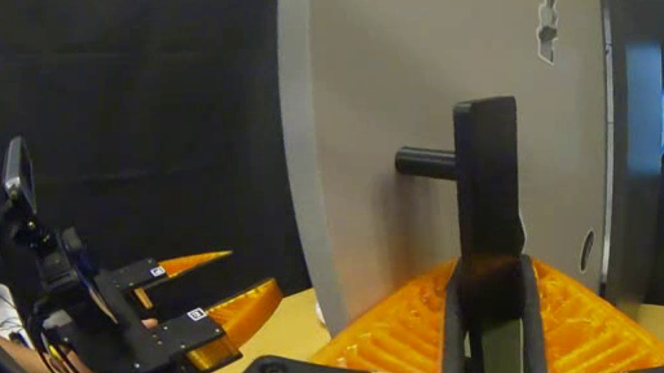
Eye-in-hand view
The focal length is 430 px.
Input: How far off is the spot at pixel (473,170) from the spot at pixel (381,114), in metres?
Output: 0.039 metres
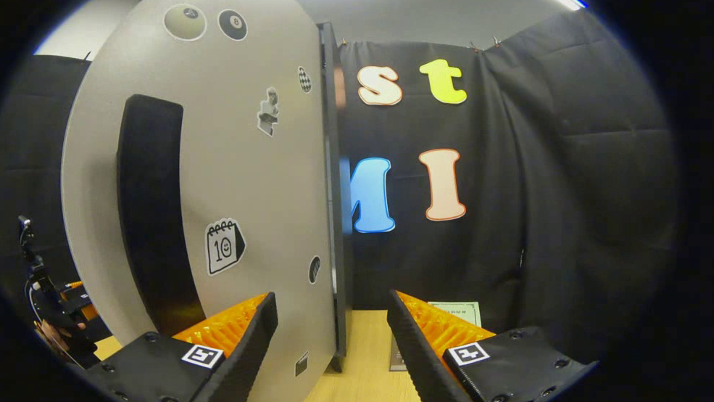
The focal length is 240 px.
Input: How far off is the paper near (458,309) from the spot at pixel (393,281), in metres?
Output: 0.307 metres
